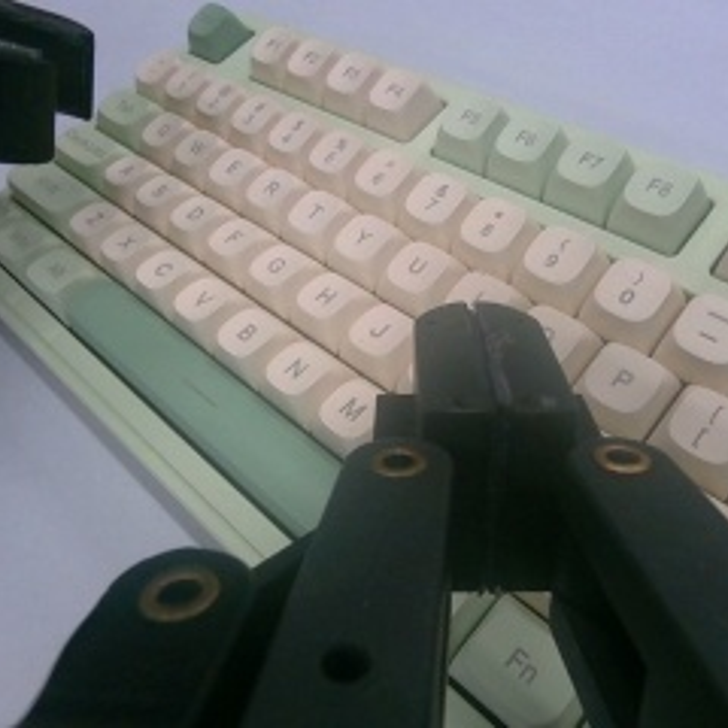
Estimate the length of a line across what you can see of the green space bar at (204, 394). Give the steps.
Physical size ≈ 1.8 cm
Endpoints: (175, 428), (225, 372)
Size in the image = sqrt((225 - 175)^2 + (428 - 372)^2) = 75 px
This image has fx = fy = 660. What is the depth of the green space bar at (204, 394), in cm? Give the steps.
Depth = focal length * physical size / size in the image = 660 * 1.8 / 75 = 15.8 cm
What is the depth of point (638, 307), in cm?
14.0
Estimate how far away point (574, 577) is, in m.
0.075
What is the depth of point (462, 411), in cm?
7.8
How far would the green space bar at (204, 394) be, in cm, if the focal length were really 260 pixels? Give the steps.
Depth = focal length * physical size / size in the image = 260 * 1.8 / 75 = 6.2 cm
